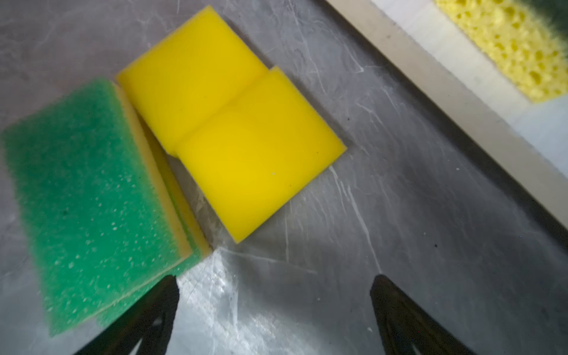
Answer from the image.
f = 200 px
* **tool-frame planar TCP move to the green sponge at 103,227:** Left: 9 cm and up: 2 cm.
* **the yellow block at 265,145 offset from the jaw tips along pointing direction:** 5 cm.
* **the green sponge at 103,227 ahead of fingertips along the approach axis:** 2 cm.
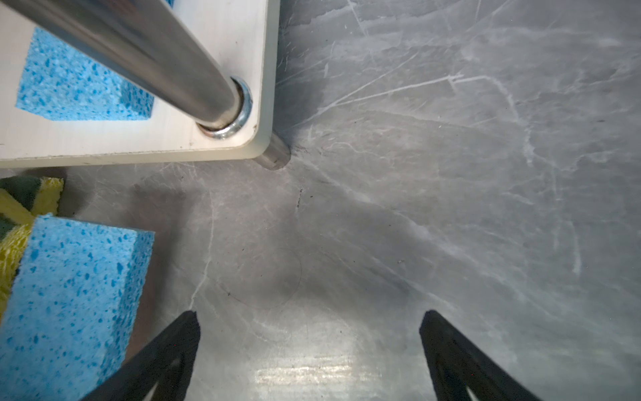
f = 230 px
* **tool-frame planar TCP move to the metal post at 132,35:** Left: 5 cm and up: 10 cm.
